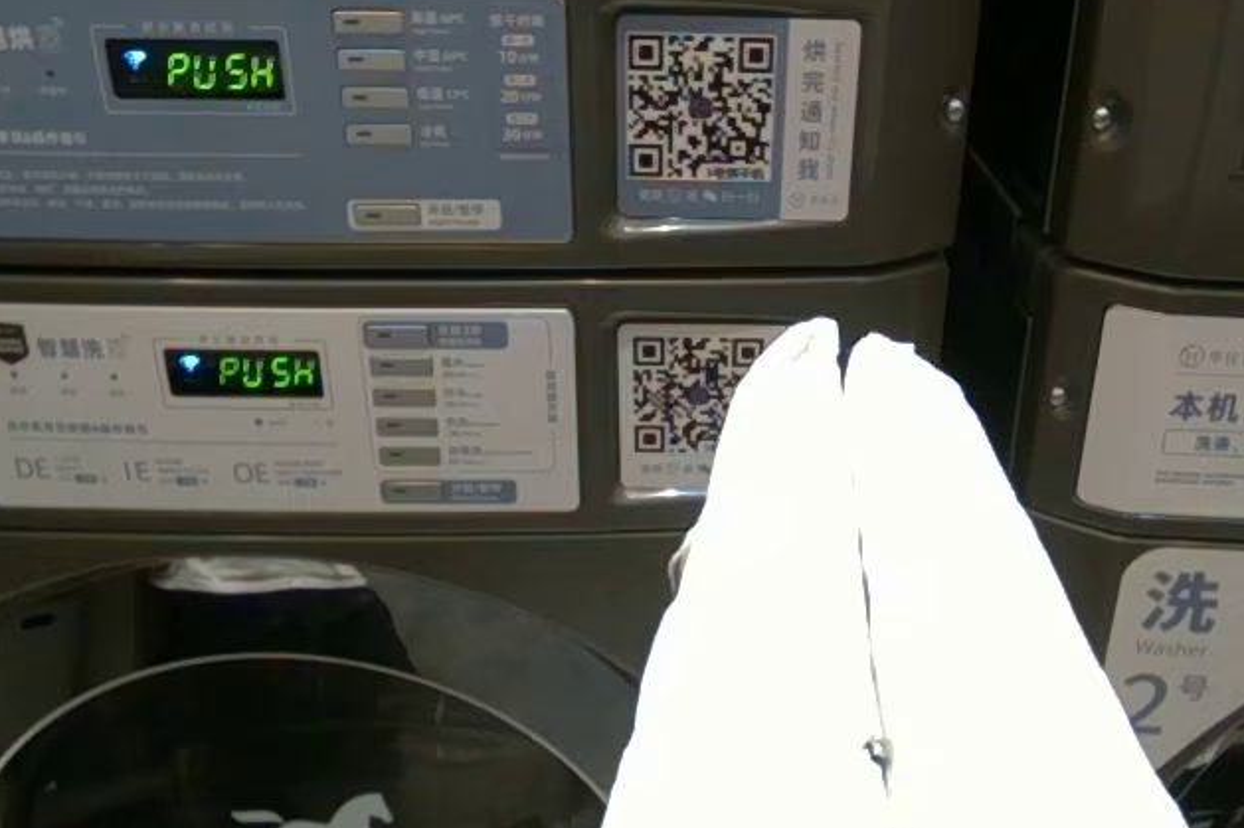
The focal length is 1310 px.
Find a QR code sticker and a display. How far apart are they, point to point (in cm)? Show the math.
QR code sticker: at (699, 76), depth ~ 54.0 cm
Display: at (190, 70), depth ~ 52.5 cm
Offset in the image plane ~ 20.5 cm
Depth offset = 54.0 - 52.5 = 1.5 cm
Total distance = sqrt(offset in the image plane**2 + depth offset**2) = sqrt(20.5**2 + 1.5**2) = 20.6 cm
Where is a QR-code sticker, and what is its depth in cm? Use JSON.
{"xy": [683, 362], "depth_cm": 60.1}
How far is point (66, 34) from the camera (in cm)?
51.9
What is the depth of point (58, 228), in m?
0.56
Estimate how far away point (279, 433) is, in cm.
60.5
